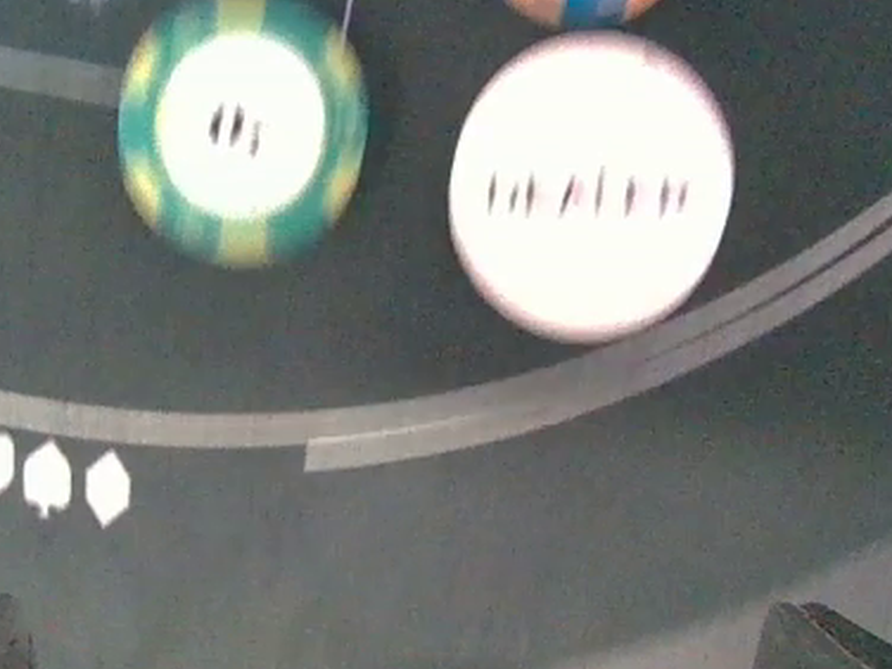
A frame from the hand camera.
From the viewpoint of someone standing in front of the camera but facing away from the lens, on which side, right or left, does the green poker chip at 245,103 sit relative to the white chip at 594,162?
left
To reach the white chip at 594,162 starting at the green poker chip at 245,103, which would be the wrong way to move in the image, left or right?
left
